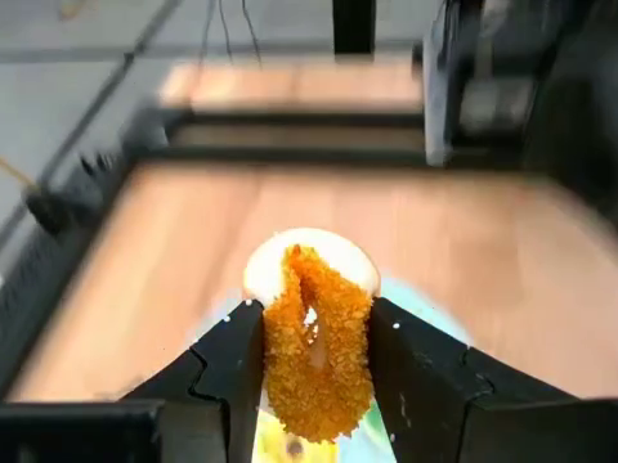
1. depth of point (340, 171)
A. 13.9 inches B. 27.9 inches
A
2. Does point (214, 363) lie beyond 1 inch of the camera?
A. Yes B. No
A
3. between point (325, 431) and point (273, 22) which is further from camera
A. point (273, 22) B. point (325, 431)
A
